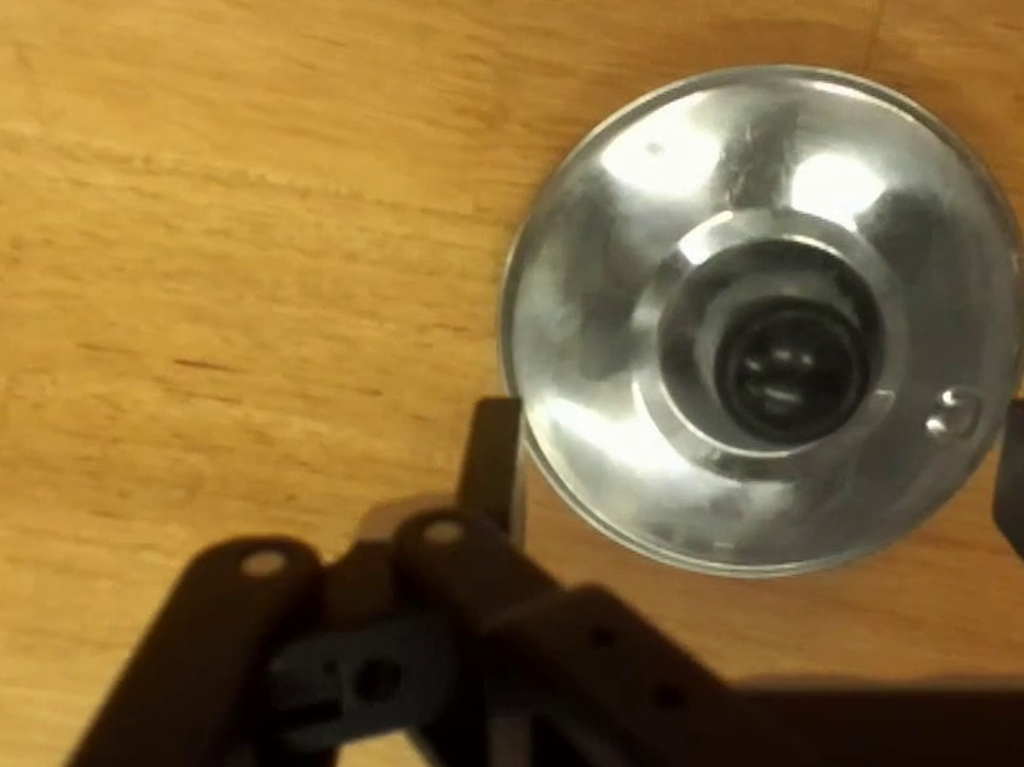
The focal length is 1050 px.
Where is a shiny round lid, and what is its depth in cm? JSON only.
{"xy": [764, 305], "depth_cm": 17.5}
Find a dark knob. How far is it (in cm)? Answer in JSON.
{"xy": [789, 355], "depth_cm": 17.3}
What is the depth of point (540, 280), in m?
0.19
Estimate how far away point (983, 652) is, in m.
0.21
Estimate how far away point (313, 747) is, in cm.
11.3
